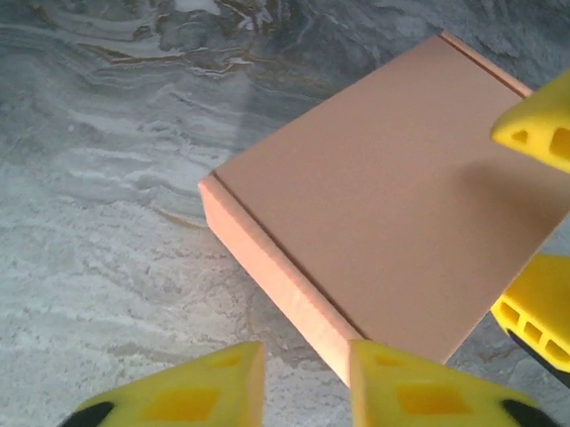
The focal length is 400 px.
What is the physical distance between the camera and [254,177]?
0.150m

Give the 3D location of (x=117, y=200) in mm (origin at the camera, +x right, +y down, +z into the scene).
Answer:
(-71, -6, 170)

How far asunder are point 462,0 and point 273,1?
14.3 centimetres

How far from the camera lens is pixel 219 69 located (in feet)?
0.646

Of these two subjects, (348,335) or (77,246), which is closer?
(348,335)

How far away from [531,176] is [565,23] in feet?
0.764

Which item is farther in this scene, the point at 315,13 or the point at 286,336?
the point at 315,13

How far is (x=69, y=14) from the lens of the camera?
6.98 inches

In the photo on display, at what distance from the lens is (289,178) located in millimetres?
150

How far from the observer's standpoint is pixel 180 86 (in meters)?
0.189

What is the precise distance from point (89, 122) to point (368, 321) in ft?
0.461

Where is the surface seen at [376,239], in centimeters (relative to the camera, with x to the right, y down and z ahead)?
(3.2, 0.9, 14.0)

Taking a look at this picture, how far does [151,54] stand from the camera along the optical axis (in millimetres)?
187

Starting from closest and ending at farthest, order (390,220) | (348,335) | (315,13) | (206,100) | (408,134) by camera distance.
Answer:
(348,335) → (390,220) → (408,134) → (206,100) → (315,13)

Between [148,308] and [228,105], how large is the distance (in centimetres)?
10.1

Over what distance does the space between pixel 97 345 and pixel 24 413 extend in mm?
31

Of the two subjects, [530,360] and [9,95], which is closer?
[9,95]

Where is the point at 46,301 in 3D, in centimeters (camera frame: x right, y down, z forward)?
(-9.2, 3.4, 15.5)

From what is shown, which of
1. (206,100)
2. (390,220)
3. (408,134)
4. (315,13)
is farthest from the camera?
(315,13)

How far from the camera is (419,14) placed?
0.824 ft

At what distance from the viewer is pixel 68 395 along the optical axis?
151 mm

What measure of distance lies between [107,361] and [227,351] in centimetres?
9.8

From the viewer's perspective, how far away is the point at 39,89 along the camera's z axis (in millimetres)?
168
